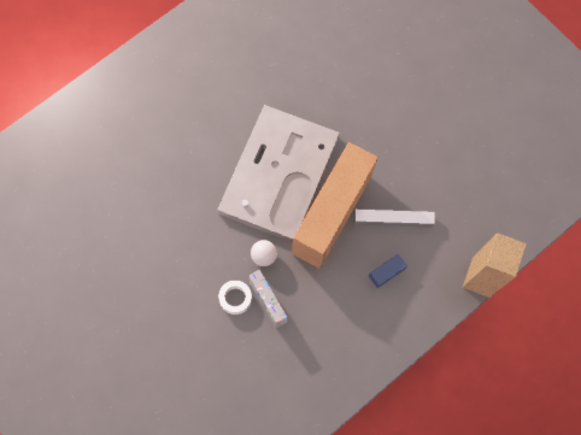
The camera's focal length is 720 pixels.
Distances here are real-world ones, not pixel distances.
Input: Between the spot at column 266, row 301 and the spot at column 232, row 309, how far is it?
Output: Approx. 0.059 metres
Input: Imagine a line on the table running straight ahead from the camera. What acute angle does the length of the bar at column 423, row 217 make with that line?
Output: Approx. 87°
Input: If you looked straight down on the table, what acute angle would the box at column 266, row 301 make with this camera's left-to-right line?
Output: Approx. 60°
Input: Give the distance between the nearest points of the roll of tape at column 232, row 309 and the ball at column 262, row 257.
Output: Approx. 0.035 metres
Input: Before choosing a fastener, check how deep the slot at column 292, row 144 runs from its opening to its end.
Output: Approx. 0.007 metres
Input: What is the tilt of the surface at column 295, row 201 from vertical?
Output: Approx. 90°
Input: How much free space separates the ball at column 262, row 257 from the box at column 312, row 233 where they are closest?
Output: Approx. 0.023 metres
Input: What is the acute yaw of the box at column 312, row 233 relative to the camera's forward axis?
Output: Approx. 25°
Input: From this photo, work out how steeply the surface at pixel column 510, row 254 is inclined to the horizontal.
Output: Approx. 0°
